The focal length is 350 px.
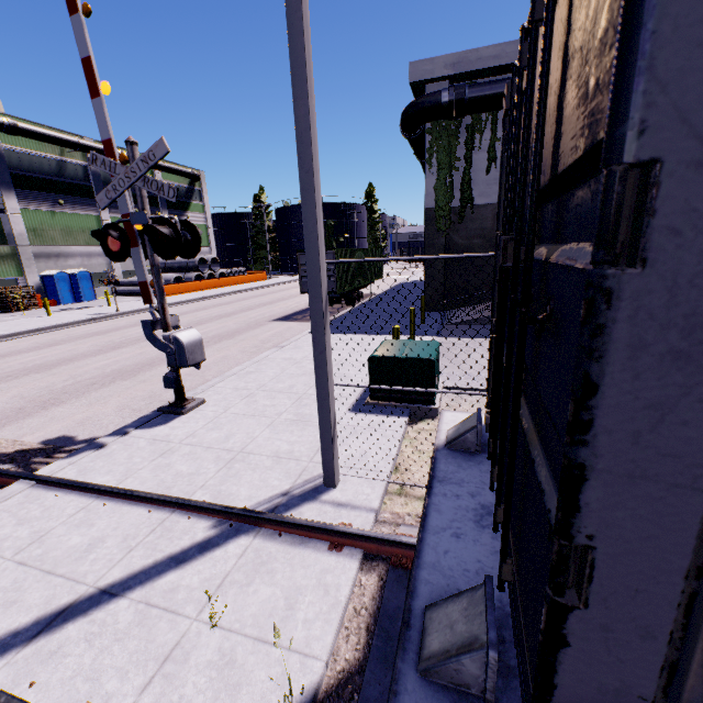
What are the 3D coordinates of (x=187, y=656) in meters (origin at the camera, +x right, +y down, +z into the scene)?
(-1.32, 2.46, 2.83)

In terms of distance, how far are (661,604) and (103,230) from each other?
8.09m

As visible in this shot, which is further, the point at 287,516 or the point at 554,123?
the point at 287,516

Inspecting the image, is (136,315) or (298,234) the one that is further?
(298,234)

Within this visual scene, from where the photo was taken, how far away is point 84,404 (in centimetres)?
878

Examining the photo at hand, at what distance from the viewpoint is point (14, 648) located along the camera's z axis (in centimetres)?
296

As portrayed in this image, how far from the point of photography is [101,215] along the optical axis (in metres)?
35.4

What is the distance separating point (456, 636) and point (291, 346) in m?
11.4

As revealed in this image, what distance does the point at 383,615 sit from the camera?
3.15 m

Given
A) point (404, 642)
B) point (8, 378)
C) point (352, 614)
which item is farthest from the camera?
point (8, 378)

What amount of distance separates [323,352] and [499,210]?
2394 millimetres

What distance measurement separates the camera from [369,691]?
2.61 m

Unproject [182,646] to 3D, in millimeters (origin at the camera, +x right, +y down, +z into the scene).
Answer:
(-1395, 2440, 2908)

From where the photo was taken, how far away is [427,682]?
133 centimetres

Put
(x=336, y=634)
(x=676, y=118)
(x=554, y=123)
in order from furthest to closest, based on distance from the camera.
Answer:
(x=336, y=634)
(x=554, y=123)
(x=676, y=118)

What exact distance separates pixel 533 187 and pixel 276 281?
4540cm

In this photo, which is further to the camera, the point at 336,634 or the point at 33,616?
the point at 33,616

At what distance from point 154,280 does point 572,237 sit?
7.43 m

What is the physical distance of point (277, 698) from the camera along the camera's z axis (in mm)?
2537

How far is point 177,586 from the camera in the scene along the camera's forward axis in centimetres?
345

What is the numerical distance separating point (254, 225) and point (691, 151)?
74.9 m

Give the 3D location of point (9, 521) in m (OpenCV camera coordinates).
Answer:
(-4.34, 2.15, 4.46)

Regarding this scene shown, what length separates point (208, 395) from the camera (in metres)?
8.23
